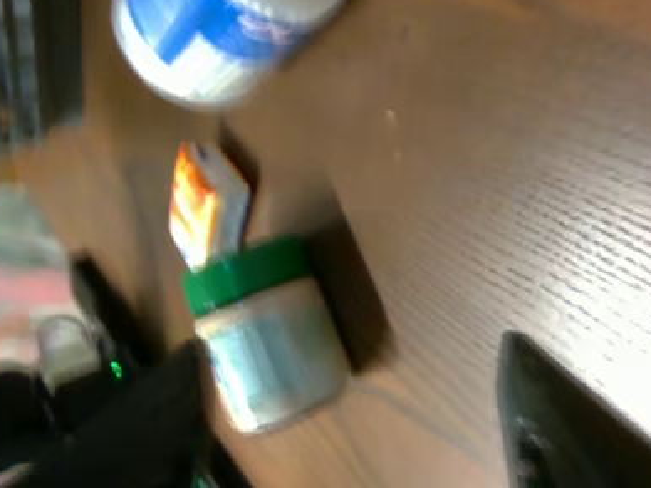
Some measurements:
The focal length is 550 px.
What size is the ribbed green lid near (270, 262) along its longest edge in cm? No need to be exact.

approximately 6 cm

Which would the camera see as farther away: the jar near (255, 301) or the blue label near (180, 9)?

the jar

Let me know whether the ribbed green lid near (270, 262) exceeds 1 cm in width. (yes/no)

yes

